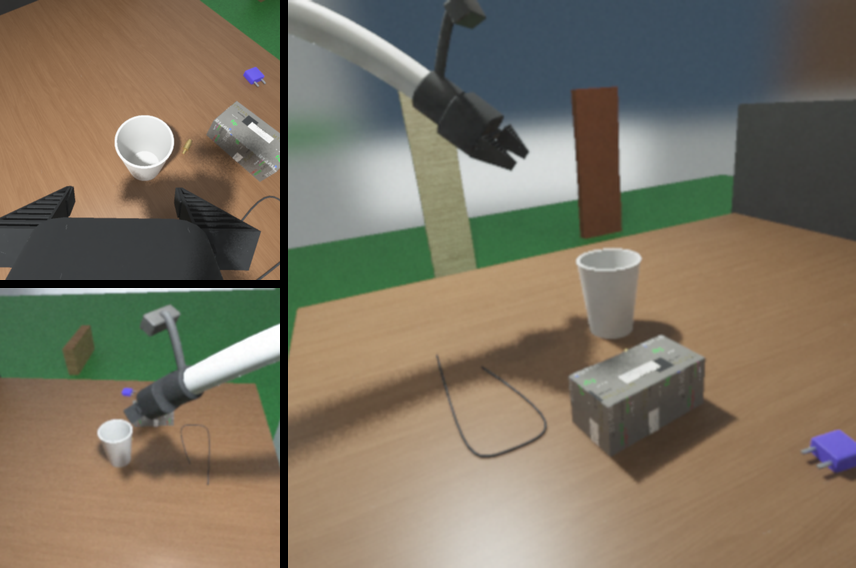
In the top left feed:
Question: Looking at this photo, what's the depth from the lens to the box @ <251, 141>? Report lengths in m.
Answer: 0.391 meters

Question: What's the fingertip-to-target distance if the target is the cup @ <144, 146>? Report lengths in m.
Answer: 0.273 meters

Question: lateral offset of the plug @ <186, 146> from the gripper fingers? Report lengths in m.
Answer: right: 0.110 meters

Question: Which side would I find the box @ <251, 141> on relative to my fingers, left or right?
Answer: right

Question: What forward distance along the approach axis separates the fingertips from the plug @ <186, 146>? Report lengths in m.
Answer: 0.267 meters

